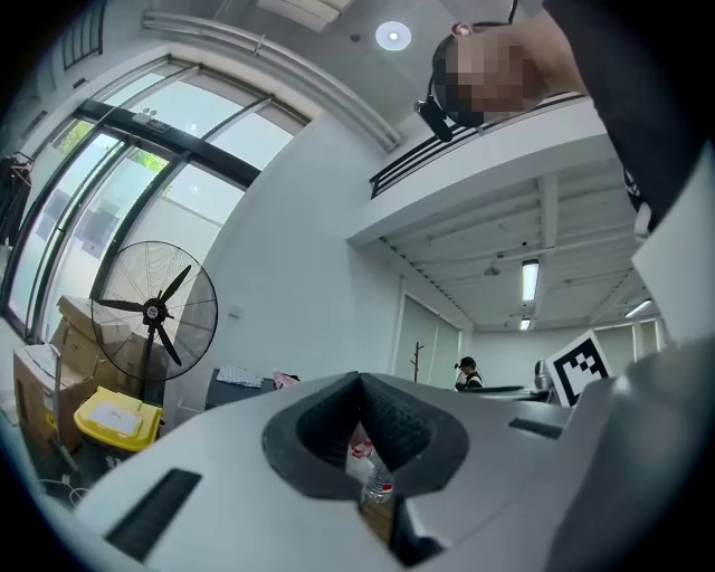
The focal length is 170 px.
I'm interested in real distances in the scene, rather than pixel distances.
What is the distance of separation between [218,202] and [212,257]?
0.876 m

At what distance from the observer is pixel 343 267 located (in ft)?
6.651

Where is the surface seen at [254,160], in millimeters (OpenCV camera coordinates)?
(-1382, -1699, 1739)

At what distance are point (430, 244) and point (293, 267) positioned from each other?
181.1 cm

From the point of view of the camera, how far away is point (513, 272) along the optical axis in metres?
2.146

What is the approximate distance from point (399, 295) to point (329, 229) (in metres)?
1.485

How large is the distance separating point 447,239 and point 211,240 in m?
2.804

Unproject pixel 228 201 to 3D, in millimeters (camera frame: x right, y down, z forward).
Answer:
(-1501, -993, 1563)

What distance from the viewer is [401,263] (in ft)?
9.098

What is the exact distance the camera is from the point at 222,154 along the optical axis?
142.7 cm

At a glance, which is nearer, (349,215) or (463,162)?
(463,162)

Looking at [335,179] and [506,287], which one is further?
[506,287]

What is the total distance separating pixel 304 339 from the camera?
1592 millimetres

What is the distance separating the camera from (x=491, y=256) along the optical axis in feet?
6.670

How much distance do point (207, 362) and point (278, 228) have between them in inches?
54.32

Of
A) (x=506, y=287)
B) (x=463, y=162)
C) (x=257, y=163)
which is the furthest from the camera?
(x=506, y=287)

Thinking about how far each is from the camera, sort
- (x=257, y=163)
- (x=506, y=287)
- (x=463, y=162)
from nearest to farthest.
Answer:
(x=463, y=162) → (x=257, y=163) → (x=506, y=287)

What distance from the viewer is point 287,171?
5.570 feet

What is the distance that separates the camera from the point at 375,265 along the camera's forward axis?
240.5 centimetres

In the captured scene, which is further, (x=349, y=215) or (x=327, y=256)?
(x=349, y=215)

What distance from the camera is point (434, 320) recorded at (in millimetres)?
3483

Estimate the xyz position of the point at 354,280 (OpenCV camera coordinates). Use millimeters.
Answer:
(-32, -70, 2114)

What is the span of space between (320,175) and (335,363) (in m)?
2.360
